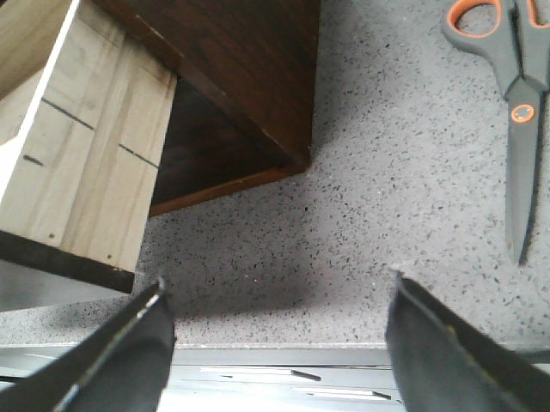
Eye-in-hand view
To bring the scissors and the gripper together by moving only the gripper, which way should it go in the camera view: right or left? Right.
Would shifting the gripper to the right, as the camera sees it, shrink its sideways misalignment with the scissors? Yes.
